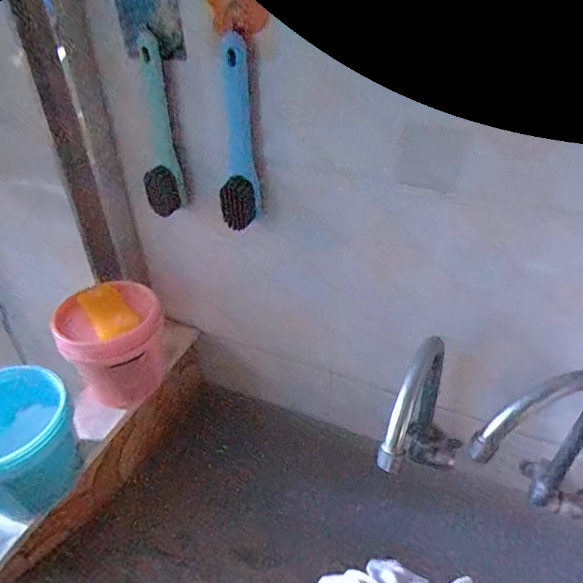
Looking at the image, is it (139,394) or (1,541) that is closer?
(1,541)

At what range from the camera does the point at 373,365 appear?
627mm

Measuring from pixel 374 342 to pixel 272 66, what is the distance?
355mm

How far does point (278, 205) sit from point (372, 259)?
0.13 metres

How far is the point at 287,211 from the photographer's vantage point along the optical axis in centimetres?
55.6

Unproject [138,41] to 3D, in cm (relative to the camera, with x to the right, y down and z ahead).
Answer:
(-15.7, -25.7, 48.2)

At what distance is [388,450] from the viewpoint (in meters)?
0.41

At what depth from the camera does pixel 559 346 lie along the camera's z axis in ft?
1.63

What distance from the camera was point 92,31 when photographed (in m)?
0.52

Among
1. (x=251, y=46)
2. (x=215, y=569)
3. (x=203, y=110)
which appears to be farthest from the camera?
(x=215, y=569)

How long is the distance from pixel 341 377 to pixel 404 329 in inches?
4.61

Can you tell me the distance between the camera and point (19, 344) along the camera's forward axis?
107.3cm

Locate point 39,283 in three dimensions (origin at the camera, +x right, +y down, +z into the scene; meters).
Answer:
(-0.577, -0.019, 1.074)

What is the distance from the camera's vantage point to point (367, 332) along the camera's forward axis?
623 millimetres

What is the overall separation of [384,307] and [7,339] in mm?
869

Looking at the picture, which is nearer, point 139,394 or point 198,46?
point 198,46

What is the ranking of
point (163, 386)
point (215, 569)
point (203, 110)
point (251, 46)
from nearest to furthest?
point (251, 46), point (203, 110), point (215, 569), point (163, 386)

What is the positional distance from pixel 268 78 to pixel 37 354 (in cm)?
96.7

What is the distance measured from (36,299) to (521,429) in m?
1.00

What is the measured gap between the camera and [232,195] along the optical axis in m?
0.53

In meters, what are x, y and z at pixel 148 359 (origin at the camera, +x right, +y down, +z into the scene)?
(-0.180, 0.085, 0.591)

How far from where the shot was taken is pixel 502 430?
41.7cm
